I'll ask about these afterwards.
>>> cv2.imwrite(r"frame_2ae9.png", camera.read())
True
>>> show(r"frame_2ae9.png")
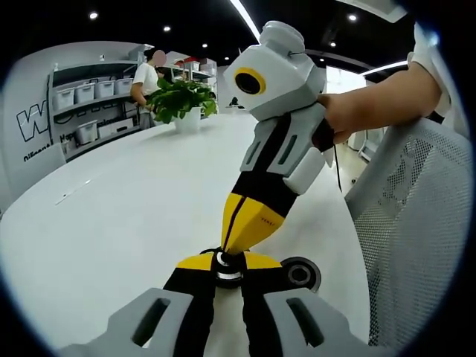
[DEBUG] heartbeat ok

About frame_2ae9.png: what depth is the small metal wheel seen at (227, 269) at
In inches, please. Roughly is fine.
4 inches
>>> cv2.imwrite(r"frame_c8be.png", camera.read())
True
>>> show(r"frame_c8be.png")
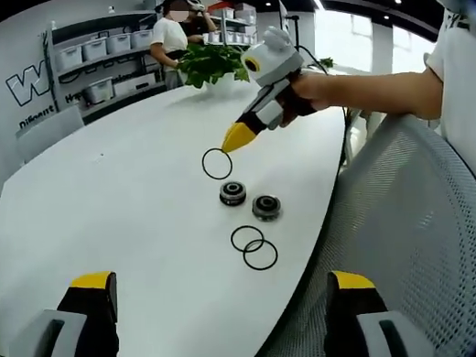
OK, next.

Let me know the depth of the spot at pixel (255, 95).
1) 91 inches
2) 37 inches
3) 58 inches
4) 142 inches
2
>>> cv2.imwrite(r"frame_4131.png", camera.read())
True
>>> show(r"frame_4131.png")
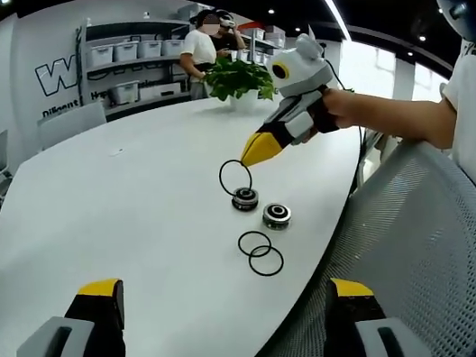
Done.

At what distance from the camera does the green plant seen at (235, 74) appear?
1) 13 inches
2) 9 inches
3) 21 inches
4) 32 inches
4
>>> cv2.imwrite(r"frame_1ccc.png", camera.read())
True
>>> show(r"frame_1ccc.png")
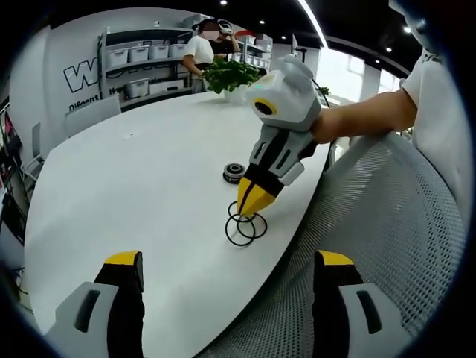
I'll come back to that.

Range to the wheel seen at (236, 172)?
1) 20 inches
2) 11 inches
2
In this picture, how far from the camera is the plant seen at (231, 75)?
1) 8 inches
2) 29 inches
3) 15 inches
2
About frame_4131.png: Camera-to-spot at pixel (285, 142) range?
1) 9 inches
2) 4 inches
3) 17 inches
1
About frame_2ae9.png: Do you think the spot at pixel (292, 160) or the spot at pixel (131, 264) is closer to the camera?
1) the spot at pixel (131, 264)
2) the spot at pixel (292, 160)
2
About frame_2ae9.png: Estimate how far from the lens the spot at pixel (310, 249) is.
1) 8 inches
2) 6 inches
2
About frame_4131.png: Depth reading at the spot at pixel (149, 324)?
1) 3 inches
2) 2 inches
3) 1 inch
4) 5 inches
4
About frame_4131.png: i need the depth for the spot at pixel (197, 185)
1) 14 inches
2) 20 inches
1
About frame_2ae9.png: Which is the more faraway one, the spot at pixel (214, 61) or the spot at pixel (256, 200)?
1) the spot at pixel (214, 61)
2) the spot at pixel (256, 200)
1
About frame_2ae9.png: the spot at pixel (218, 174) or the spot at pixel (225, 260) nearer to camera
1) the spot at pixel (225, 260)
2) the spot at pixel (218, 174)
1
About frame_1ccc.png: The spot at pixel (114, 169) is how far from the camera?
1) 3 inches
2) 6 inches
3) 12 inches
3
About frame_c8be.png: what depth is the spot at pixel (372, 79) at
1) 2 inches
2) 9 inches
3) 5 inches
2
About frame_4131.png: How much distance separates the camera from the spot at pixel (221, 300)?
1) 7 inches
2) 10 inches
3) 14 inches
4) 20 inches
1
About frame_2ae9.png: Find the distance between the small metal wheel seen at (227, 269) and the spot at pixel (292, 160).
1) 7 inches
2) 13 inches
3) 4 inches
3
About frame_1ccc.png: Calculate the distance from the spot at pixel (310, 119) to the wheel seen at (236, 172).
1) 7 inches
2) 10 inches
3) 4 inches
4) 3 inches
1
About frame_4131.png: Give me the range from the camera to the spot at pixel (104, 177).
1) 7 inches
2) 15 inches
2
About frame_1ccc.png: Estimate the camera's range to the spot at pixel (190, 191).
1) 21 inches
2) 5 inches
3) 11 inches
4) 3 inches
3
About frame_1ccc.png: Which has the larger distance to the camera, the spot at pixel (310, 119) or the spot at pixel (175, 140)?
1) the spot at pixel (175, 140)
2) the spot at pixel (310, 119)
1
